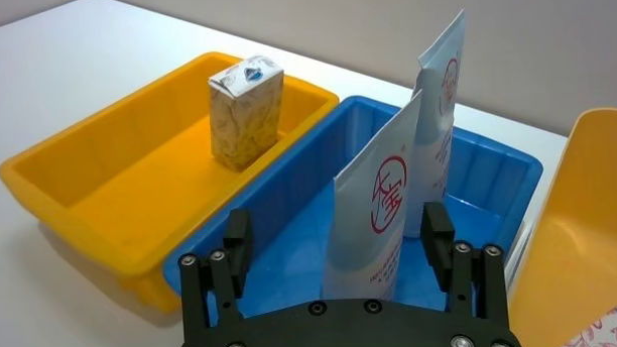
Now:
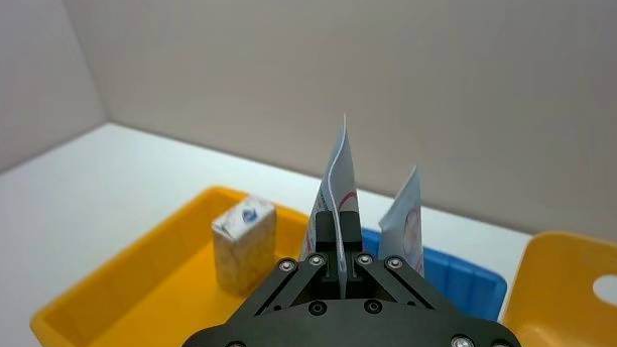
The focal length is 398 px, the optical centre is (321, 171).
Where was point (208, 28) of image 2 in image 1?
out of view
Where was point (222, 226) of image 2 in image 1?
[220, 82]
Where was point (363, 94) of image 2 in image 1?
out of view
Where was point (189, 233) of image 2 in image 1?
[182, 101]
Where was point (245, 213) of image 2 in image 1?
[248, 71]
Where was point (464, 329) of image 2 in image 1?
on the gripper
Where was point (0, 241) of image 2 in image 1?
out of view
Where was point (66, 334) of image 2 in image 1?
[42, 190]
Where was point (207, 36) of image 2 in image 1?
out of view
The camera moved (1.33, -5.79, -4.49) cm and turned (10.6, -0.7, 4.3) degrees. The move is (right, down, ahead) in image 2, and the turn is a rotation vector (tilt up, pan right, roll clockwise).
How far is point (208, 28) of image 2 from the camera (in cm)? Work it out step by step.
Match in image 1: out of view, so can't triangulate
Depth by eye ≈ 58.1 cm
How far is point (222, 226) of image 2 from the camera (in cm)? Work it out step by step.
Match in image 1: (220, 82)
Lens distortion: small
Without the rotation = (220, 82) rotated by (-10.6, 0.7, -4.3) degrees = (224, 165)
Shift in y = 165 - 226 = -61 px
Pixels from centre = 165 - 171 = -6 px
Depth = (focal length · move down - pixels from centre · move ahead) / shift = (398 · (-5.79) - (-6) · (-4.49)) / (-61) = (-2304.42 - 26.94) / (-61) = -2331.36 / (-61) = 38.2 cm
